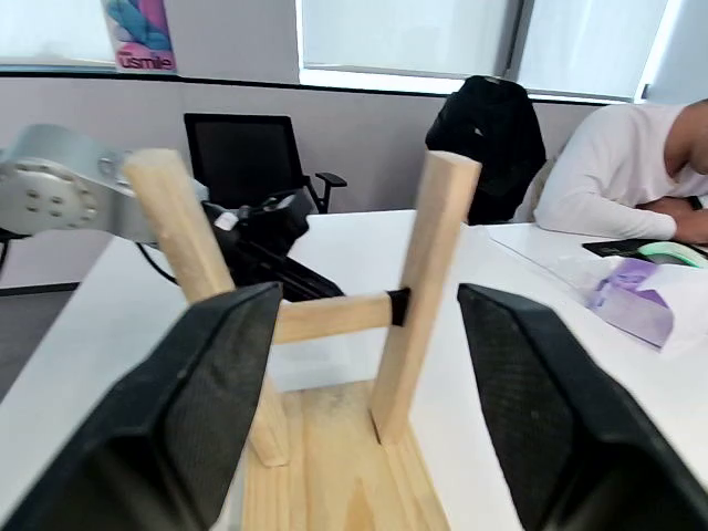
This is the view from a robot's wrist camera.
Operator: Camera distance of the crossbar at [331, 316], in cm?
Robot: 21.3 cm
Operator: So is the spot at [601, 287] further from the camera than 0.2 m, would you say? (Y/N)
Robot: Y
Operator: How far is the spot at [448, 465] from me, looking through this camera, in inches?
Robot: 10.8 in
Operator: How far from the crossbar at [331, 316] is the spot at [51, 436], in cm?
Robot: 26.2 cm
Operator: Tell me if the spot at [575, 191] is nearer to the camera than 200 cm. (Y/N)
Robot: Y
